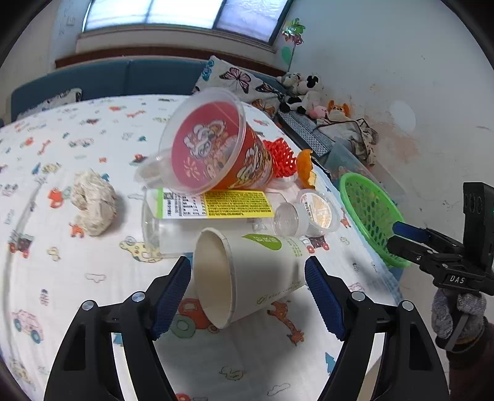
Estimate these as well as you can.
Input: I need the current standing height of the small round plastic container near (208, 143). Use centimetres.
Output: around 12.4 centimeters
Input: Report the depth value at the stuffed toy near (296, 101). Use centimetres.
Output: around 117.3 centimeters
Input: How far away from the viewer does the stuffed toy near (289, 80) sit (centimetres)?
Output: around 115.6 centimeters
